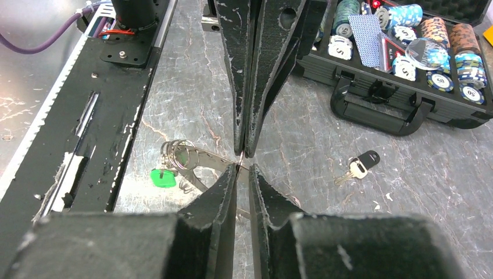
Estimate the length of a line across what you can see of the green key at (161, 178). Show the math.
Actual size ≈ 2.8 cm
Edge pixels: (150, 178), (174, 178)
Size in pixels = 174 - 150 = 24 px
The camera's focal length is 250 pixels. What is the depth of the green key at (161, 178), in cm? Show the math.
Depth = focal length × actual size / size in pixels = 250 × 2.8 / 24 = 29.2 cm
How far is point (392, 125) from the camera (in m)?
0.373
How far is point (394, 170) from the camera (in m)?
0.359
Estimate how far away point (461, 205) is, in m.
0.346
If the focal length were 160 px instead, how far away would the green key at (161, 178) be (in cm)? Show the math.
Depth = focal length × actual size / size in pixels = 160 × 2.8 / 24 = 18.7 cm
